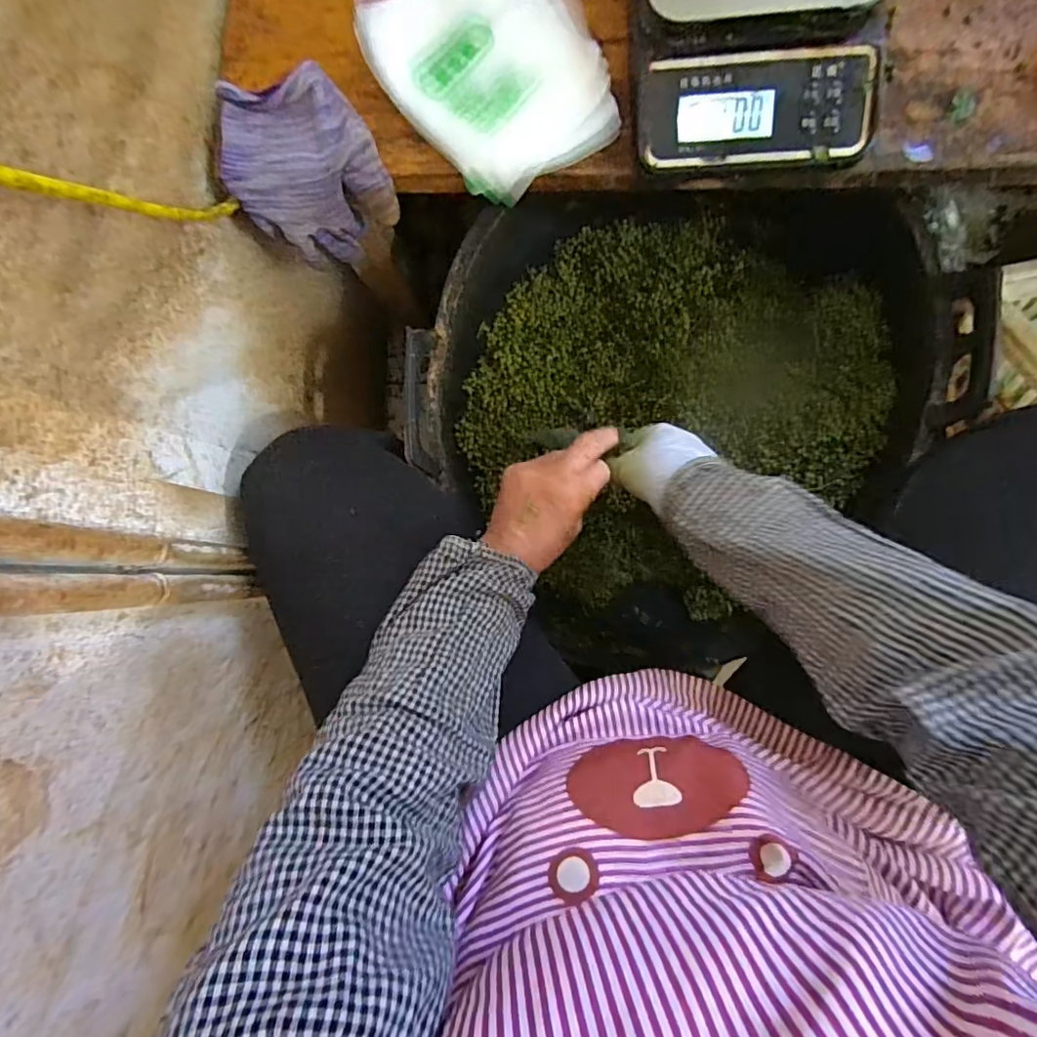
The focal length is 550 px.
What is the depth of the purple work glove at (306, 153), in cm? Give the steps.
Endpoints: (217, 83), (362, 260)
Physical span ~ 17.5 cm
Span in pixels = sqrt((362 - 217)**2 + (260 - 83)**2) = 229 px
Distance from the camera = focal length * physical span / span in pixels = 550 * 17.5 / 229 = 42.0 cm
